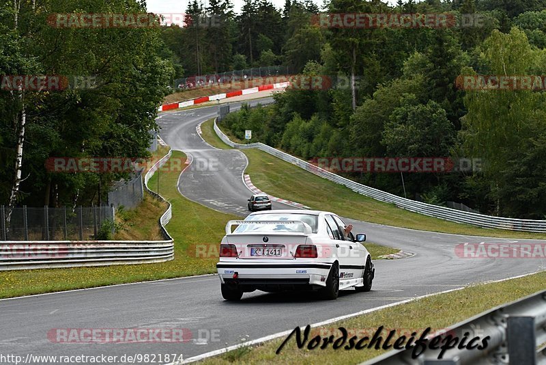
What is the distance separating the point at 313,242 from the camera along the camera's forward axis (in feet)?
42.5

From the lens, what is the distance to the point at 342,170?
79875 millimetres

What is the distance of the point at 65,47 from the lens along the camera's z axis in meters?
30.6

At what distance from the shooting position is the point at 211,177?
7088cm

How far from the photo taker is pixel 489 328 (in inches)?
206

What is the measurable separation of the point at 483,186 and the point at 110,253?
42.2 meters

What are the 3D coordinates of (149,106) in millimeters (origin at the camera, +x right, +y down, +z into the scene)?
(-6741, -4104, 41969)

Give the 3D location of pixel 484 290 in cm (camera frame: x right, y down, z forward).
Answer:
(374, 190, 1366)

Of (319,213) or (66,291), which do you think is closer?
(319,213)

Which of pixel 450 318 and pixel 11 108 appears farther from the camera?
pixel 11 108

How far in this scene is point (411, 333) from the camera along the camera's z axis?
24.7ft

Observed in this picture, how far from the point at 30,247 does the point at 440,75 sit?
54332 millimetres

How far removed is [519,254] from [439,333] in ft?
89.4

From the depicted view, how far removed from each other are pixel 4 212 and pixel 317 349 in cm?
2159

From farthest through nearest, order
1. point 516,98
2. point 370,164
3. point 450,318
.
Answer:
point 370,164
point 516,98
point 450,318

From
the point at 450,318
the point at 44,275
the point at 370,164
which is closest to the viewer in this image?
the point at 450,318

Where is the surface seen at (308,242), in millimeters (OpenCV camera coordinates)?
(588, 999, 12898)

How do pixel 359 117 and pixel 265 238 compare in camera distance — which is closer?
pixel 265 238

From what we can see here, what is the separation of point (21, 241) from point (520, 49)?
45.2 metres

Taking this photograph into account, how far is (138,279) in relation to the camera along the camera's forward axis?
19938mm

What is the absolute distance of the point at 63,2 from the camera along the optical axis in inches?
1195

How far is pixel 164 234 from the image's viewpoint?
39.1 m

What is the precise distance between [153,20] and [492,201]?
42.5 metres
